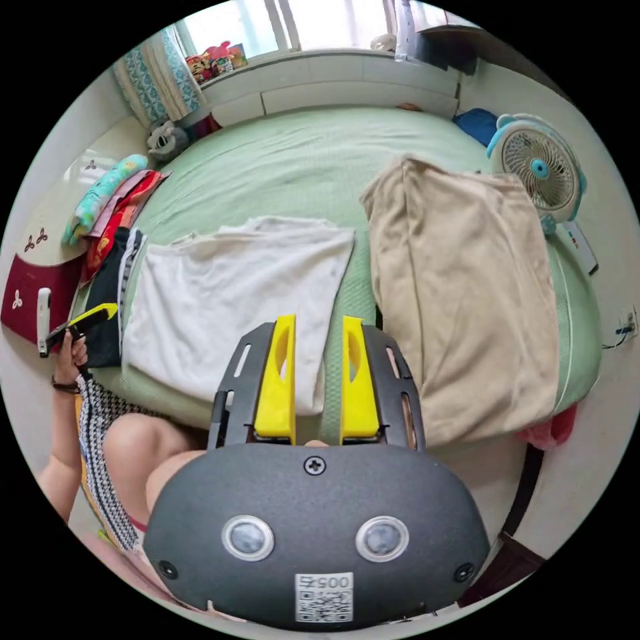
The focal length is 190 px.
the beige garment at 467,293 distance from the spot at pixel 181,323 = 42.9 cm
